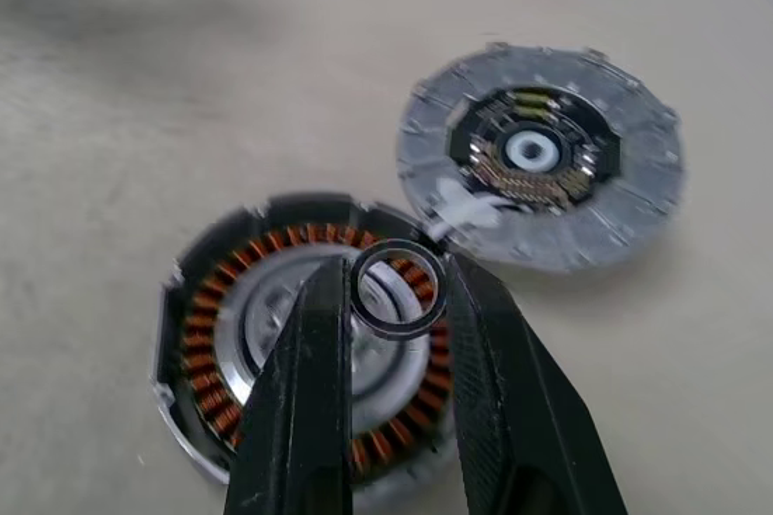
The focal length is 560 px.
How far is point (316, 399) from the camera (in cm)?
6.7
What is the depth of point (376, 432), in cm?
12.3
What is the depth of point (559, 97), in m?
0.19
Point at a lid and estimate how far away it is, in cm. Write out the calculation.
Location: (540, 150)
Endpoints: (397, 148), (683, 168)
Apparent size = √((683 - 397)² + (168 - 148)²) = 287 px
Physical size ≈ 8.6 cm
Distance = focal length · physical size / apparent size = 560 · 8.6 / 287 = 16.8 cm
